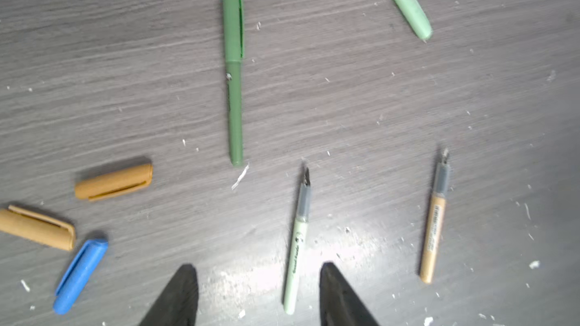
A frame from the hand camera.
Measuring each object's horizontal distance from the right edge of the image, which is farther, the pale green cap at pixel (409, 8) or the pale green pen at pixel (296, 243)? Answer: the pale green pen
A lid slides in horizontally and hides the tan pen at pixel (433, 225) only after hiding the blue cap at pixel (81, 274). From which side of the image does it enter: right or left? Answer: left
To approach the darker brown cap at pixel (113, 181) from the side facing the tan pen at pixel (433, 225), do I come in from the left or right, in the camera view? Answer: right
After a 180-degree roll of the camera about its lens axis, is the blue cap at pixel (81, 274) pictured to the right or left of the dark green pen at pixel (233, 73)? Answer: right
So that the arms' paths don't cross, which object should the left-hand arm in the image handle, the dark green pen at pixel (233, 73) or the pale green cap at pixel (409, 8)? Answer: the dark green pen
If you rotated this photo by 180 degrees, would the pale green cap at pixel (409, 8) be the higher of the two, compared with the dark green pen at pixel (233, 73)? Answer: no
